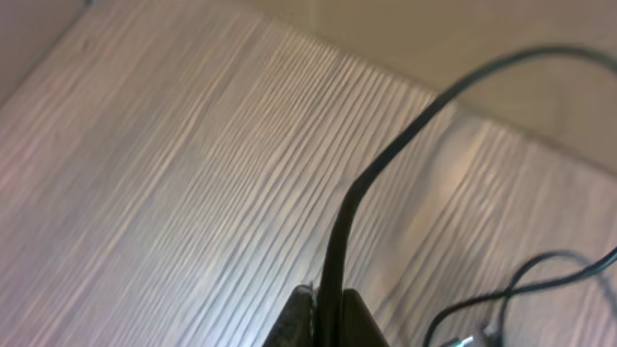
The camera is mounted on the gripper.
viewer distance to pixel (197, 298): 0.339m
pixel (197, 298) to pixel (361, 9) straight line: 0.269m
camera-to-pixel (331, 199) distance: 0.355m
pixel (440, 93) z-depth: 0.376m
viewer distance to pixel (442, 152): 0.360m
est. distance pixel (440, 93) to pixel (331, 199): 0.144m
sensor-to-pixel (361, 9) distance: 0.330m
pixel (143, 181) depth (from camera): 0.368m
